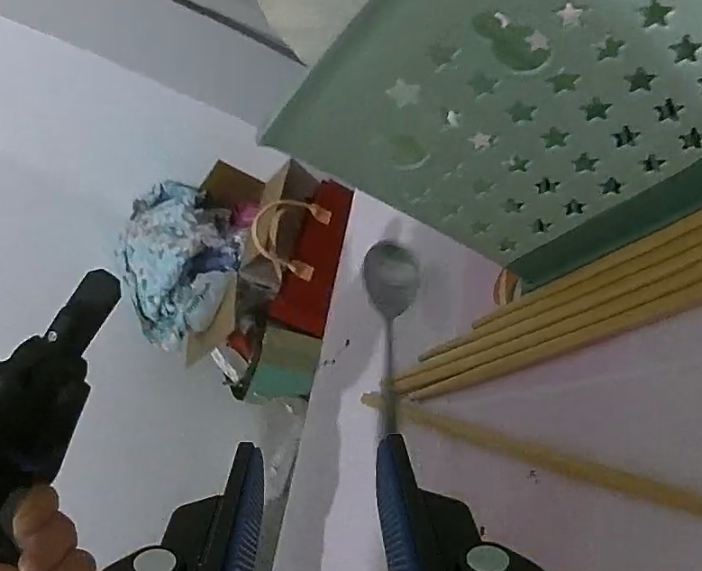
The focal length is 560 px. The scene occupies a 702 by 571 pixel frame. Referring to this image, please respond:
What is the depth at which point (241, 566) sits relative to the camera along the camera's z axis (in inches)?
3.22

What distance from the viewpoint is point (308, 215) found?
4.223ft

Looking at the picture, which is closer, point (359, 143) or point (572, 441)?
point (572, 441)

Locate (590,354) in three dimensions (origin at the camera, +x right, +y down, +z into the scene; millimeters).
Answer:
(82, 23, 175)

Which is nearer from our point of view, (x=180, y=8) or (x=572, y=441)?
(x=572, y=441)

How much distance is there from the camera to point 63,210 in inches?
57.27

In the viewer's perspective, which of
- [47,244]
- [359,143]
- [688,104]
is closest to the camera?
[688,104]

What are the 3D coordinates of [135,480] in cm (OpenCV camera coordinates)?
(-61.1, 55.1, 141.8)

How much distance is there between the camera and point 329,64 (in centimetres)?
16.0

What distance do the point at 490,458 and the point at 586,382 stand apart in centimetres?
4.8

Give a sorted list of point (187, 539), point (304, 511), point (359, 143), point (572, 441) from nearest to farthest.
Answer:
point (187, 539) < point (572, 441) < point (359, 143) < point (304, 511)

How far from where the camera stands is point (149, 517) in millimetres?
1419

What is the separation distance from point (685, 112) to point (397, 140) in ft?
0.324

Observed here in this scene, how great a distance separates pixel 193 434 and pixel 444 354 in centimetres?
142.4

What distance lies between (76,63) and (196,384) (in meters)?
0.949

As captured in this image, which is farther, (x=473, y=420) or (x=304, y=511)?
(x=304, y=511)

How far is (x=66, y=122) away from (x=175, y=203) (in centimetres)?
37.3

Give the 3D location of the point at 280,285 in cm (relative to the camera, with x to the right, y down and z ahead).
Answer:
(-16.0, -0.1, 125.3)

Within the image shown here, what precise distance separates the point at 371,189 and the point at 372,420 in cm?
12.6

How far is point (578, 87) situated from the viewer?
0.151 meters

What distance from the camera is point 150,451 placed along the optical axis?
145.1 centimetres

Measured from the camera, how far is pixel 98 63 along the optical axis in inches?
42.78

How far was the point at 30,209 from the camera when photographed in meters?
1.402
